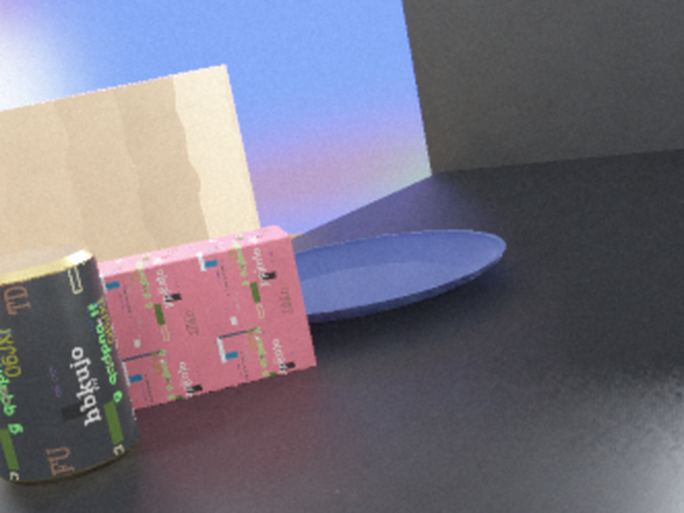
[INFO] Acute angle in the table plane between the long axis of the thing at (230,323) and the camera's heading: 81 degrees
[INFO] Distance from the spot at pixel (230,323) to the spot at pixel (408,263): 0.267 meters
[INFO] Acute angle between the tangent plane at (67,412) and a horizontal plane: 90 degrees
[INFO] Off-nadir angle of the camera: 79 degrees
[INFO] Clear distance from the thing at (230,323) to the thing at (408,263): 0.009 meters
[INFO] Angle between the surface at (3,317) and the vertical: 0 degrees
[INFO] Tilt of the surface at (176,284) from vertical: 0 degrees
